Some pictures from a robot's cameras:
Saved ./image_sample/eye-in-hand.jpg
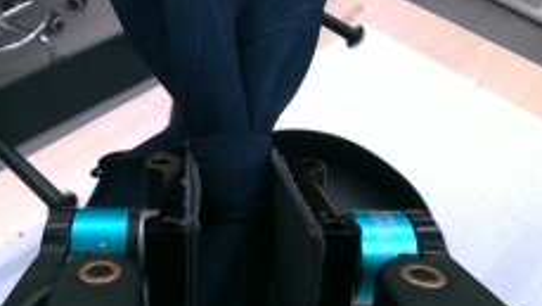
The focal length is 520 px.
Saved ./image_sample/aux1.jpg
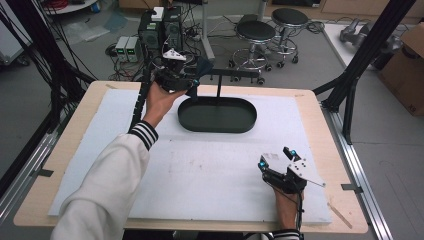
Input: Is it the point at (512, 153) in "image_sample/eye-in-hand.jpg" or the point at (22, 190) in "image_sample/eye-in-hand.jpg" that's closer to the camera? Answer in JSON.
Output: {"estimate": "point at (22, 190) in \"image_sample/eye-in-hand.jpg\""}
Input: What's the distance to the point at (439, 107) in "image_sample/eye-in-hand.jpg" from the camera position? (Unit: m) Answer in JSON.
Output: {"estimate_m": 0.482}
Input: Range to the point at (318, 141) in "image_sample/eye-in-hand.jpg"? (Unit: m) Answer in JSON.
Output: {"estimate_m": 0.391}
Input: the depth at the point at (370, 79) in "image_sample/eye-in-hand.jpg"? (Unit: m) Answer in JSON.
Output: {"estimate_m": 0.496}
